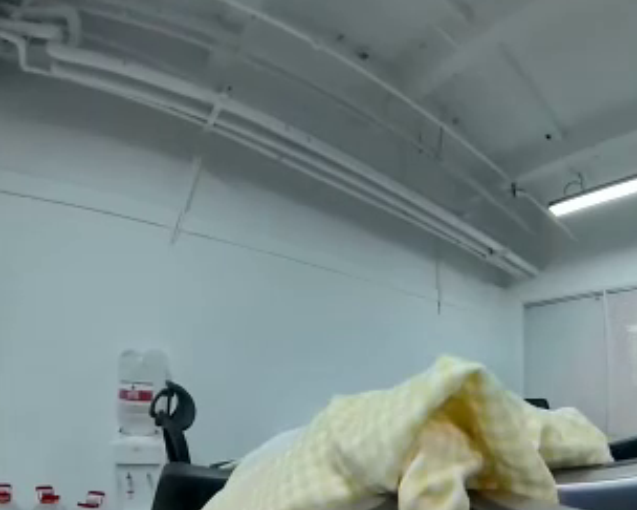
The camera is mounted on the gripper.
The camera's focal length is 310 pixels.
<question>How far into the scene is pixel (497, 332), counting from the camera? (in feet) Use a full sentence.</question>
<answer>The range from the camera to pixel (497, 332) is 11.0 feet.</answer>
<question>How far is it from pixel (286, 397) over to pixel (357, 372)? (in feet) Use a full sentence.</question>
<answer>The Euclidean distance from pixel (286, 397) to pixel (357, 372) measures 2.0 feet.</answer>
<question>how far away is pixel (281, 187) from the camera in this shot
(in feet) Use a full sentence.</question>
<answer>The image puts pixel (281, 187) at a depth of 8.9 feet.</answer>
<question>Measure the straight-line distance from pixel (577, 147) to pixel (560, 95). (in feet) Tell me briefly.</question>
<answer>Straight-line distance, pixel (577, 147) to pixel (560, 95): 1.8 feet.</answer>
